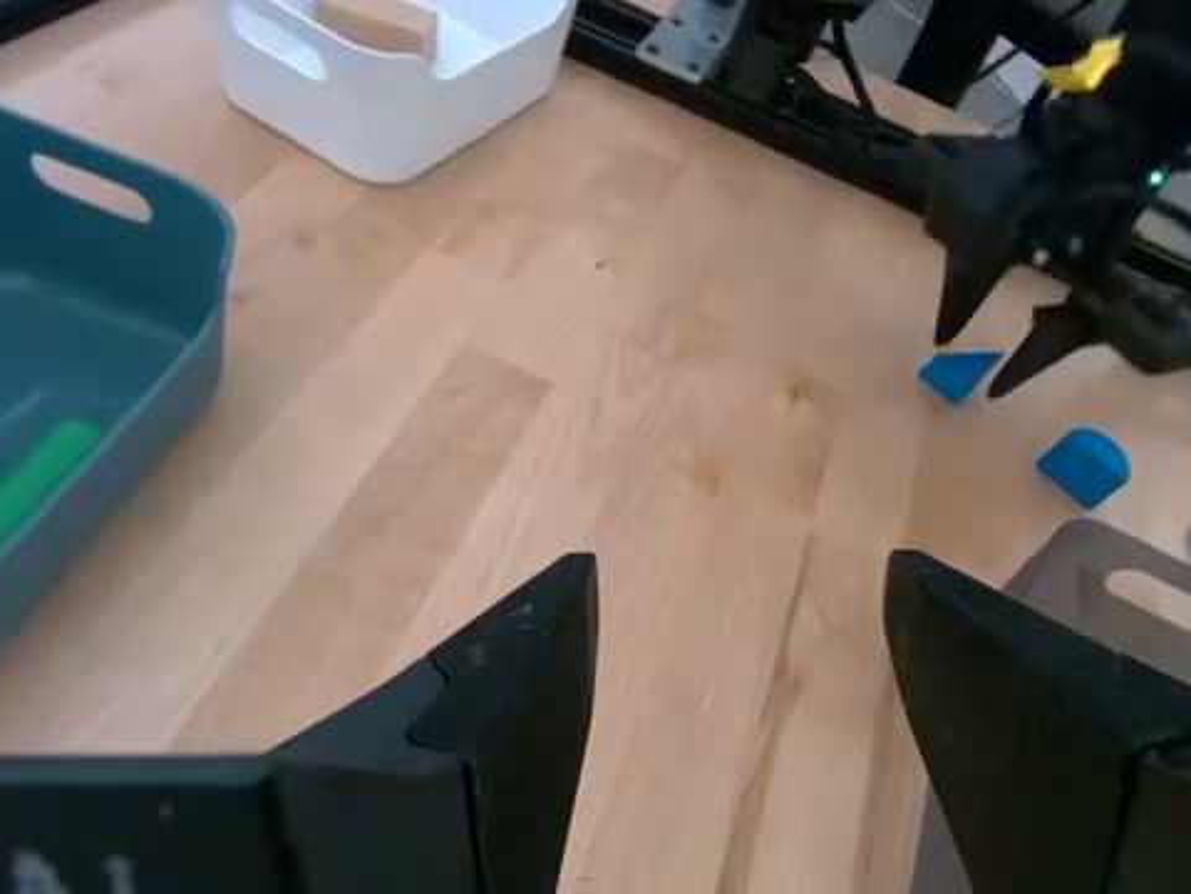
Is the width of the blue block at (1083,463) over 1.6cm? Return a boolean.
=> true
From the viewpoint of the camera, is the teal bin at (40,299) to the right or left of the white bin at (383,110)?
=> left
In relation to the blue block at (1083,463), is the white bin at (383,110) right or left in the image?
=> left
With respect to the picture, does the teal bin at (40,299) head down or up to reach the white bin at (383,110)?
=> up
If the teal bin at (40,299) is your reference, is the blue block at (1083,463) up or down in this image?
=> down
